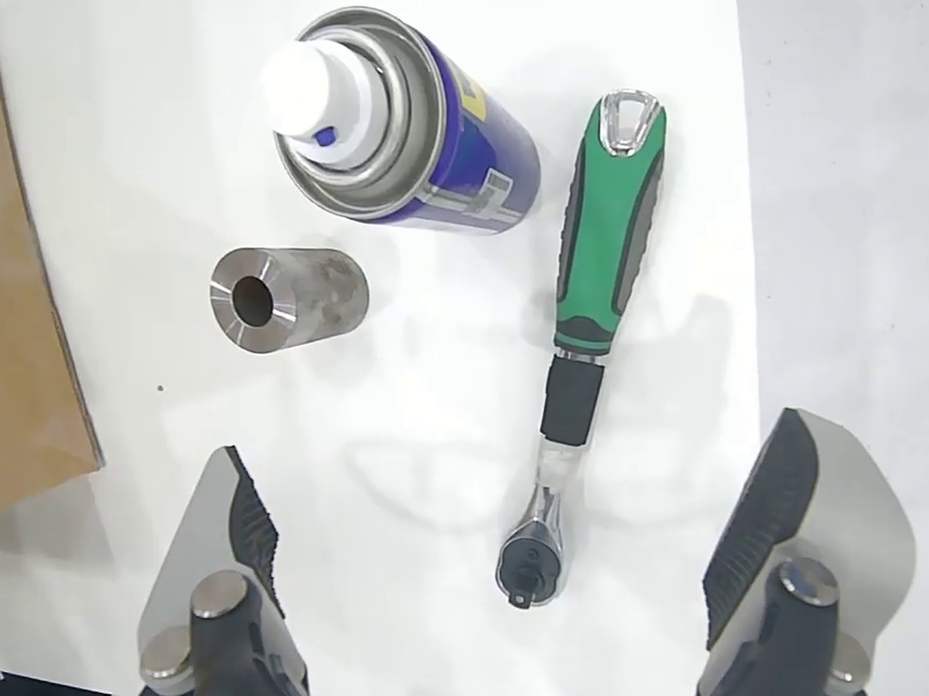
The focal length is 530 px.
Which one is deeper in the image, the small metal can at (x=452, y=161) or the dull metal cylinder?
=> The dull metal cylinder.
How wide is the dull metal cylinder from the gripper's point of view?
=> 0.036 metres.
